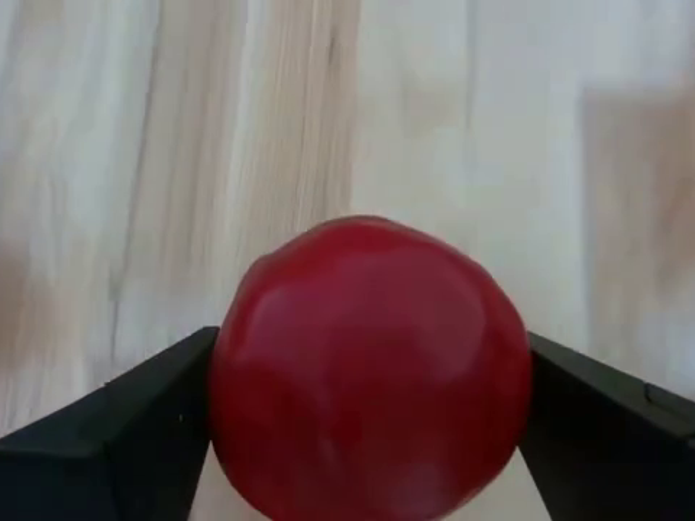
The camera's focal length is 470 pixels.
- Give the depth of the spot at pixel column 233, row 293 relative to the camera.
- 0.158 meters
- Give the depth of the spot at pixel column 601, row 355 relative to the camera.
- 0.168 meters
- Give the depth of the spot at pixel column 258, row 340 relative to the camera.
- 0.078 meters
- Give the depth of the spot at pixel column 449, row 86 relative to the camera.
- 0.183 meters
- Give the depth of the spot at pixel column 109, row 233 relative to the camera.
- 0.158 meters
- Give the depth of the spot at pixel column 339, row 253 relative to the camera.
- 0.081 meters
